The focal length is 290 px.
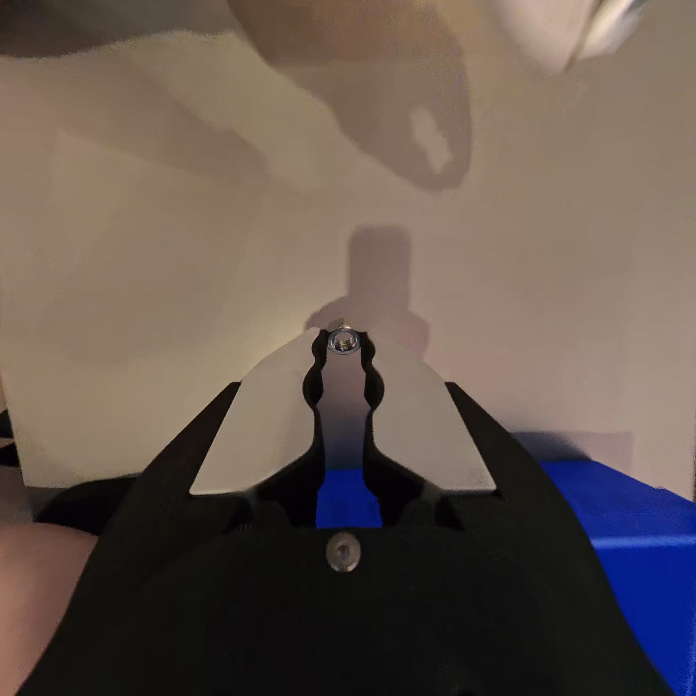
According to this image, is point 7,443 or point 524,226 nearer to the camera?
point 524,226

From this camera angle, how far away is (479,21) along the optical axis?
21.5 cm

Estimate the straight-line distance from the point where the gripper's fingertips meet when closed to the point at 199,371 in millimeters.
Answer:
152

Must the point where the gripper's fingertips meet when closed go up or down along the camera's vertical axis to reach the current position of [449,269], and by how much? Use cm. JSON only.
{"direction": "up", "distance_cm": 5.7}

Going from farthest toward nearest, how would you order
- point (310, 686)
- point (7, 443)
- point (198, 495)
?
point (7, 443) > point (198, 495) > point (310, 686)

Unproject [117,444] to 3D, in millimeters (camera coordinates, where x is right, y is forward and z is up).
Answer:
(-190, 240, -80)

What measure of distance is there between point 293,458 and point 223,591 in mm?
28

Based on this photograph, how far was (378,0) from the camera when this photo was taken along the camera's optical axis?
0.211 m

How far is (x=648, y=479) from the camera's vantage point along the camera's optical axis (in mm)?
263

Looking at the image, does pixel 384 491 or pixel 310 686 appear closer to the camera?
pixel 310 686

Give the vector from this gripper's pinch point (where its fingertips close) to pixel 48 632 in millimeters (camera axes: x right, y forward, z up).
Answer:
(-175, 26, -174)

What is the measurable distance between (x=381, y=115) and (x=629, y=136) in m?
0.196

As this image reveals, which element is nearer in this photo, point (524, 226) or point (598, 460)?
point (524, 226)

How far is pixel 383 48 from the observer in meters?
0.215

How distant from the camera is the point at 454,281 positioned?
0.776 feet

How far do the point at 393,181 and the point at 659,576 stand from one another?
34.9 cm

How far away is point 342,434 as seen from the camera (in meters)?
0.248

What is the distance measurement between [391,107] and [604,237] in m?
0.199

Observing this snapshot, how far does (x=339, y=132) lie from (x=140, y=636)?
27.2cm

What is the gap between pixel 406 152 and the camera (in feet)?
0.735

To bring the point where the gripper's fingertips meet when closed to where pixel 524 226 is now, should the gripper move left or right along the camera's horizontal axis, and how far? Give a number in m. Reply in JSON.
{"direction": "right", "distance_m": 0.143}

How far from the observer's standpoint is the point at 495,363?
24.6 centimetres

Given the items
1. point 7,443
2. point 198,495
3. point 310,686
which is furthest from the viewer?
point 7,443

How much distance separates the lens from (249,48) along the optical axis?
8.32 inches

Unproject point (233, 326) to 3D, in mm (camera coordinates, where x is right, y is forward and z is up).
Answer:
(-91, 234, 18)

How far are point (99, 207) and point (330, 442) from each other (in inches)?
10.01

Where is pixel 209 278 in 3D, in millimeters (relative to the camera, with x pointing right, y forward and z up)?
(-109, 228, 54)
